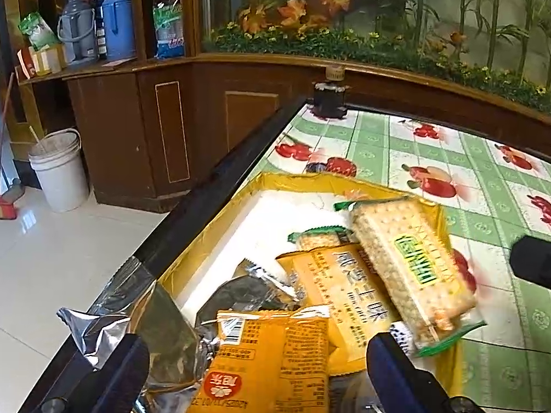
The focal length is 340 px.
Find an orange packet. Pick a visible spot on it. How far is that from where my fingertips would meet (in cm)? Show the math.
Where the fingertips would meet: at (256, 334), depth ≈ 13.1 cm
Orange packet: at (266, 380), depth ≈ 14.9 cm
Forward = object depth - fingertip depth = 14.9 - 13.1 = 1.8 cm
Right of the fingertips ≈ 0.5 cm
Down from the fingertips ≈ 2.8 cm
Straight-line distance = √(forward² + right² + down²) = √(1.8² + 0.5² + 2.8²) = 3.4 cm
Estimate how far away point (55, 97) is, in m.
1.54
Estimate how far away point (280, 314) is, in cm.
19.0
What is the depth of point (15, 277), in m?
1.28
